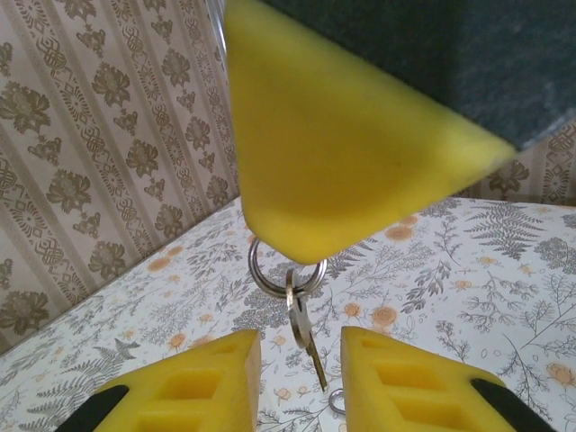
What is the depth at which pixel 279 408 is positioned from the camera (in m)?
0.329

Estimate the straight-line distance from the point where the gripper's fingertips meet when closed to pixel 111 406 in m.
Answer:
0.048

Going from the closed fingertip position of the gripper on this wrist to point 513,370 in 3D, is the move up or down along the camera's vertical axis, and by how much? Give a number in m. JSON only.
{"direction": "down", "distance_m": 0.104}

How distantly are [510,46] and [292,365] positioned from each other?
0.379 meters

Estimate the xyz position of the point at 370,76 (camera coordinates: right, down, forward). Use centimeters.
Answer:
(0.8, -1.4, 3.5)

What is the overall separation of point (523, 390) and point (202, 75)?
74.3 centimetres

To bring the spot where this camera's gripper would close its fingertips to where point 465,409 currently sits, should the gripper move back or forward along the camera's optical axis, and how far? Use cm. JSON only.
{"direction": "back", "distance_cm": 3.8}

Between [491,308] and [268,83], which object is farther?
[491,308]

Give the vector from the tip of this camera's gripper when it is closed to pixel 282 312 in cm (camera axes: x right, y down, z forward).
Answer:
(-1.3, 8.7, 34.9)

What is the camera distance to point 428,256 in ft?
1.567

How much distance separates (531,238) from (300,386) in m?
0.364

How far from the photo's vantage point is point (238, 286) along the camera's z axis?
0.511m

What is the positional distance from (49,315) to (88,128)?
1.021 ft

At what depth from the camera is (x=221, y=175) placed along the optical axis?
821 mm

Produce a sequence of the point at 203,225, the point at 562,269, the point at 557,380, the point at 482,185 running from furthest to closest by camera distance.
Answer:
1. the point at 203,225
2. the point at 482,185
3. the point at 562,269
4. the point at 557,380

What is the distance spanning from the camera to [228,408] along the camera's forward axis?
6.0 cm

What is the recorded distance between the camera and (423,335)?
0.367 m

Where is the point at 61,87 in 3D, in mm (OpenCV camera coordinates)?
(-357, -200, 540)

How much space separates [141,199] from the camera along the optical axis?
26.25 inches

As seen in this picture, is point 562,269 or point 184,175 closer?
point 562,269

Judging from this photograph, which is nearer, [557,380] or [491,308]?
[557,380]

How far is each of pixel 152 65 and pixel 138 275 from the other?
0.390 meters

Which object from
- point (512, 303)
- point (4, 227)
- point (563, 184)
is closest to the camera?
point (512, 303)

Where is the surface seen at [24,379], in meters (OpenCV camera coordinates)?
(-0.332, 0.203, 0.434)

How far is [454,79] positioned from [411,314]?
402 millimetres

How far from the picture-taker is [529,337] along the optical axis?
1.107 feet

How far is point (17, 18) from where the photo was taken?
19.23 inches
